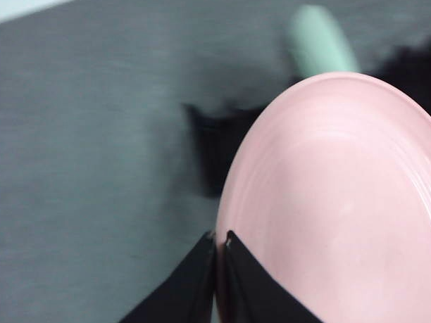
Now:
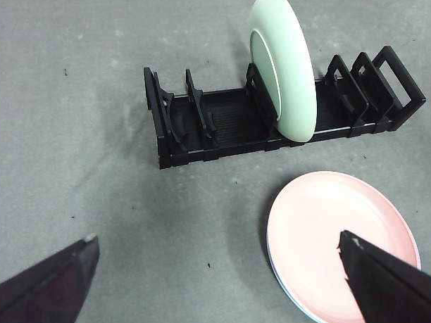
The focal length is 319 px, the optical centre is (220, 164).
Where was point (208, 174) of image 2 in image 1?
hidden
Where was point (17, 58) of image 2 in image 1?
[70, 101]
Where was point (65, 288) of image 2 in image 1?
on the gripper
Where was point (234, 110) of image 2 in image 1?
hidden
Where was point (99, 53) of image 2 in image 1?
[142, 82]
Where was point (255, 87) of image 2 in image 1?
hidden
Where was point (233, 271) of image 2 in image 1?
hidden
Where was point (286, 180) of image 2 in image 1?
hidden
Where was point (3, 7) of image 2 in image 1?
[48, 46]
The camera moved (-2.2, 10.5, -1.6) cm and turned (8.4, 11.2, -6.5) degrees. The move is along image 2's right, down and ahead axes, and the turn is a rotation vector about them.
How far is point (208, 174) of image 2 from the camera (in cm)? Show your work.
Same point in image 1: hidden, so can't triangulate
Estimated depth ≈ 46.0 cm
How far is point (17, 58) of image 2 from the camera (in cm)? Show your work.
Same point in image 1: (70, 101)
Lens distortion: small
Without the rotation = (70, 101) rotated by (-8.4, -11.2, 6.5) degrees = (-3, 122)
Parallax in y = 122 - 58 = 64 px
Pixels from centre = 122 - 164 = -42 px
Depth = (focal length · move down - pixels from centre · move ahead) / parallax = (319 · 10.5 - (-42) · (-1.6)) / 64 = (3349.5 - 67.2) / 64 = 3282.3 / 64 = 51.3 cm
